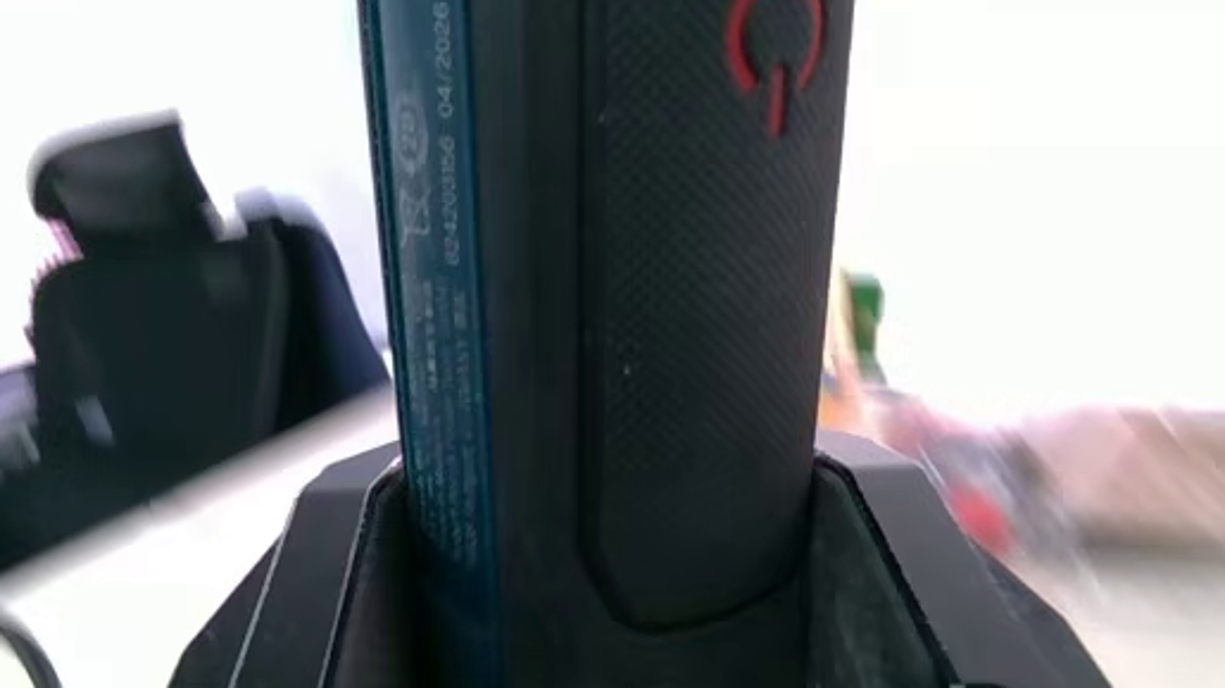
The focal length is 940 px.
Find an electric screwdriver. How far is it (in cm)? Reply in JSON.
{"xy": [607, 39], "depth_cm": 5.9}
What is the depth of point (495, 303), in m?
0.065
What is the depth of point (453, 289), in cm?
6.7
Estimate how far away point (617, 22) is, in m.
0.058
